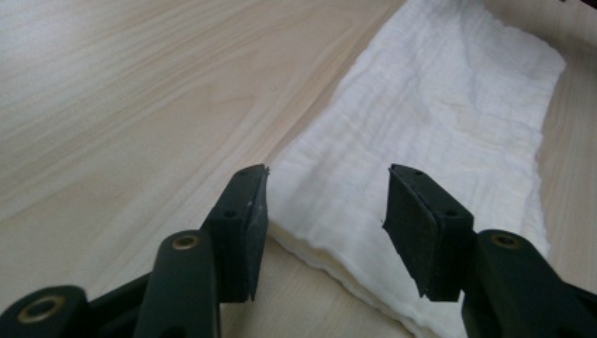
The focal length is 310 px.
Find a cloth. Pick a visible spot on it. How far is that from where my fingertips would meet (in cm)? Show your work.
Where the fingertips would meet: at (324, 189), depth: about 11.4 cm
Cloth: at (435, 133), depth: about 19.3 cm
Forward = object depth - fingertip depth = 19.3 - 11.4 = 7.9 cm
Right of the fingertips: about 7.7 cm
Down from the fingertips: about -3.0 cm
Straight-line distance = sqrt(forward^2 + right^2 + down^2) = sqrt(7.9^2 + 7.7^2 + (-3.0)^2) = 11.4 cm
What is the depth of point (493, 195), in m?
0.178
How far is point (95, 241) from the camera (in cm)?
11.7
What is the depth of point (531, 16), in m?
0.322
